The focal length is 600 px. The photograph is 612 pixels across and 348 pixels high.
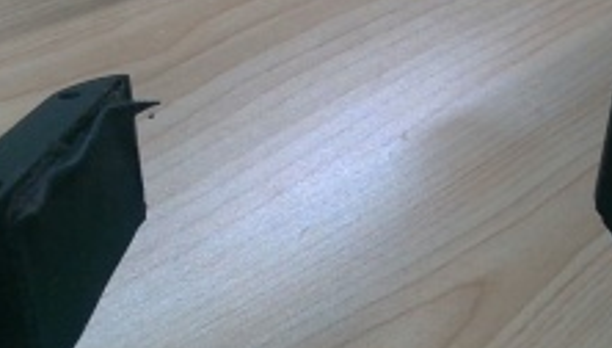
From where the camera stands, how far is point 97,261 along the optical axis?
0.094m

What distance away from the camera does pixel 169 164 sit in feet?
0.619

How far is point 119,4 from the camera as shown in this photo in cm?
21.3

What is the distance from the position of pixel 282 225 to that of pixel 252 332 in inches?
1.29

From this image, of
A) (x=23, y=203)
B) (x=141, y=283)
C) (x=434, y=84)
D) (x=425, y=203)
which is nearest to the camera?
(x=23, y=203)

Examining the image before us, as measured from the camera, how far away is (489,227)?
0.638ft

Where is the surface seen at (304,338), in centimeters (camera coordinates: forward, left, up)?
(17.1, 0.0, -4.5)

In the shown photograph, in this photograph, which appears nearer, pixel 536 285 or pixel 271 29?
pixel 536 285

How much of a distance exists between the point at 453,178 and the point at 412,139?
0.019m

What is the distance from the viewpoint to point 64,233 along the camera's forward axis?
0.083 m

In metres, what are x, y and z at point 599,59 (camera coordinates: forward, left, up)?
(0.235, -0.120, 0.047)

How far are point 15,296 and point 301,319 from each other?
0.107 meters

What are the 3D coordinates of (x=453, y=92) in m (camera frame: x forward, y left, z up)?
(0.217, -0.055, 0.030)

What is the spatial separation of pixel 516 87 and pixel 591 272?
7.2 cm

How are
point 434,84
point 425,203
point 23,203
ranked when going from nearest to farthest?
point 23,203, point 425,203, point 434,84

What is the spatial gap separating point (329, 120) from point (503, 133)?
2.50 inches

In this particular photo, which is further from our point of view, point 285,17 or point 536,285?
point 285,17

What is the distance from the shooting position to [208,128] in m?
0.196

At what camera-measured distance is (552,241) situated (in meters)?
0.195

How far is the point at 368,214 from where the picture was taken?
0.191 m

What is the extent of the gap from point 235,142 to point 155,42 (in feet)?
0.157

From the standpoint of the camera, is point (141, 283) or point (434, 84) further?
point (434, 84)

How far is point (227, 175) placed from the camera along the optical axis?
0.190 meters
